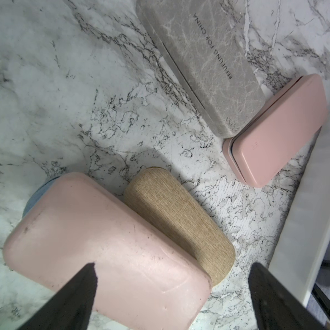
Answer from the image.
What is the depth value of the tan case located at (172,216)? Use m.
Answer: 0.183 metres.
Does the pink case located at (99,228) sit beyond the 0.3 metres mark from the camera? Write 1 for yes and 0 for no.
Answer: 0
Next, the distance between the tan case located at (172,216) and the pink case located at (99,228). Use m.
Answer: 0.075 metres.
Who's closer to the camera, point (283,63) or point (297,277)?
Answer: Point (297,277).
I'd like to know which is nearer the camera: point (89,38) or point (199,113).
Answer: Point (89,38).
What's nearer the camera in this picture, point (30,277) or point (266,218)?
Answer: Point (30,277).
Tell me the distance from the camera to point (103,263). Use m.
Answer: 0.134 metres.
